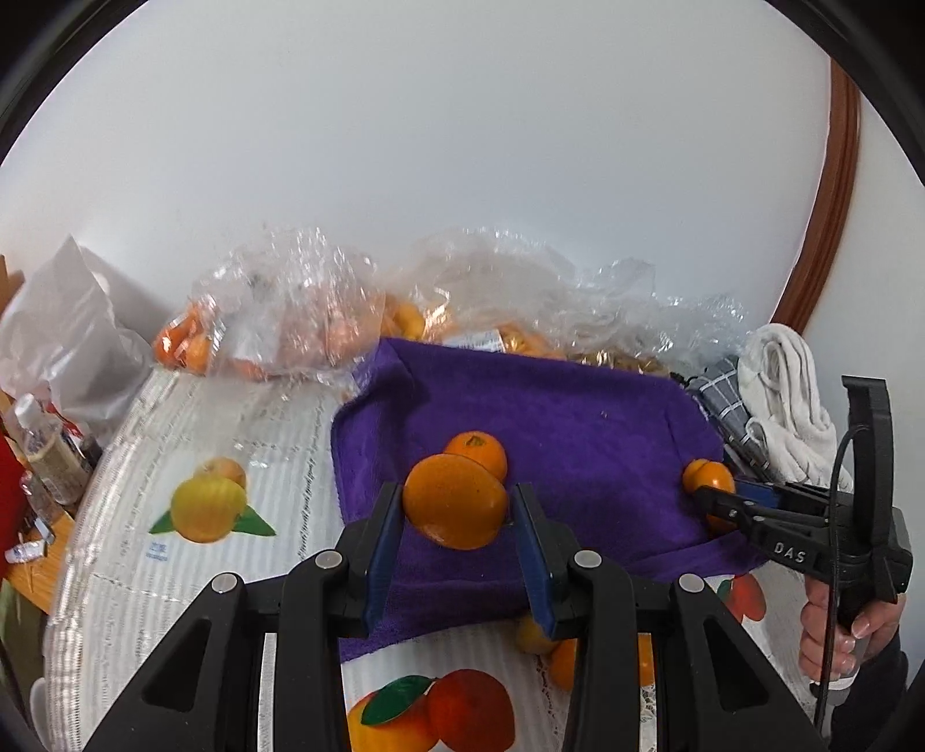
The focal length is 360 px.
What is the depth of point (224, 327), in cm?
24.1
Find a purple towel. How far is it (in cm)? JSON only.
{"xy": [602, 442], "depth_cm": 29.6}
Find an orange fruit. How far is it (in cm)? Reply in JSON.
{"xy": [473, 445], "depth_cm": 21.5}
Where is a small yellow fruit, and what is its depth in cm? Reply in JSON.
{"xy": [207, 505], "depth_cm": 17.5}
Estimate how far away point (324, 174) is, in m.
0.291
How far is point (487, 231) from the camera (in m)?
0.329
